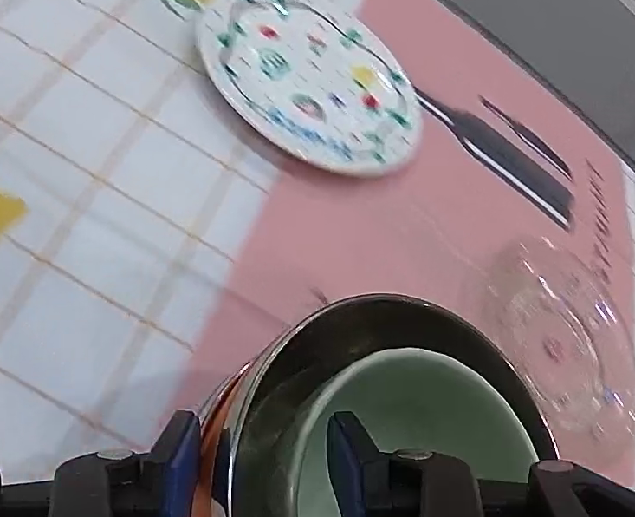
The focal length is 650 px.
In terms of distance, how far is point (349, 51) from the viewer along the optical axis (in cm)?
39.8

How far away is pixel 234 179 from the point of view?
1.006 ft

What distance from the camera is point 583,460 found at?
346 mm

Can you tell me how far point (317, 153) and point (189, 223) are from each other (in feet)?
0.27

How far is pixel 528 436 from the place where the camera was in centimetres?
19.1

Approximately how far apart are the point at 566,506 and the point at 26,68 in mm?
285

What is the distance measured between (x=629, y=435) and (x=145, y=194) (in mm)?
335

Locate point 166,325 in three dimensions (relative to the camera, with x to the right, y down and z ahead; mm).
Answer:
(-60, 27, 253)

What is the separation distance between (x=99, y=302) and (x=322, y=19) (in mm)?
249

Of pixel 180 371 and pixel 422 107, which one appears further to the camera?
pixel 422 107

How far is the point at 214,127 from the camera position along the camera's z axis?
1.036 ft

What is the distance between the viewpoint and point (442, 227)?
0.37 m

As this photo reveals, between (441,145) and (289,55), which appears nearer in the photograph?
(289,55)

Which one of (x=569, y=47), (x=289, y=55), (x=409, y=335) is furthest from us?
(x=569, y=47)

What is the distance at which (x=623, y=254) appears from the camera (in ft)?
1.58

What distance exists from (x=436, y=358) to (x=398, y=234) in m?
0.16

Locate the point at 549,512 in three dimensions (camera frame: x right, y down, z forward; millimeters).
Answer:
(34, 36, 84)

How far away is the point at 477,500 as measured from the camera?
0.292ft

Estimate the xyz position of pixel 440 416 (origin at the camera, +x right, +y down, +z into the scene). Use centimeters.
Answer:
(3.9, 5.0, 19.8)

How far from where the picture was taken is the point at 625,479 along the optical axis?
36.2 cm

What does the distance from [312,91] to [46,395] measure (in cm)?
22.5

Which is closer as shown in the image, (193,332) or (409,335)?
(409,335)

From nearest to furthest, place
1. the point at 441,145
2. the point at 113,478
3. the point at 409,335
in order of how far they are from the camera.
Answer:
the point at 113,478 → the point at 409,335 → the point at 441,145
